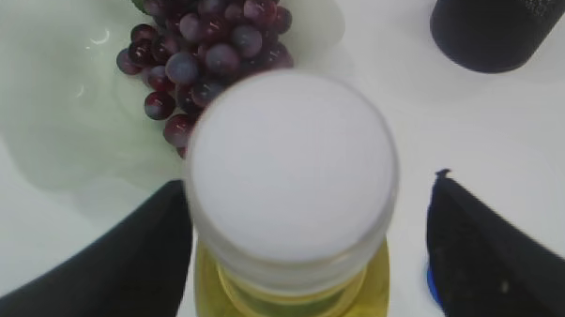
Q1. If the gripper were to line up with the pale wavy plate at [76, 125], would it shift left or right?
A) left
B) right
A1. A

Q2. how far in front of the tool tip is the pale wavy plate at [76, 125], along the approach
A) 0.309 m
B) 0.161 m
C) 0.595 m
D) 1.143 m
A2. B

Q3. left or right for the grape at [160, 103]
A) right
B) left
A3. B

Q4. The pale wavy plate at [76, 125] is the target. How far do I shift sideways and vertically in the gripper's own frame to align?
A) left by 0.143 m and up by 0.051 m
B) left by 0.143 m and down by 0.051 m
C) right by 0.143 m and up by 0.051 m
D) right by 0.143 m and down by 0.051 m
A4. B

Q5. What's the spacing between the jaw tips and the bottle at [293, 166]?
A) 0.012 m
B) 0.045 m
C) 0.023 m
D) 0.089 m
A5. B

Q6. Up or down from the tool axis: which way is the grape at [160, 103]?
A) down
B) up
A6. A

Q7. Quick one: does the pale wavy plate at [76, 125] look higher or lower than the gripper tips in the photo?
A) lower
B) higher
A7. B

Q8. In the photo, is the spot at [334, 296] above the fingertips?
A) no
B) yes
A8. A

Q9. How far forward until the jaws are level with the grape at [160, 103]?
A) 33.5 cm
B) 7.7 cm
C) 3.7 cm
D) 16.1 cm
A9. D

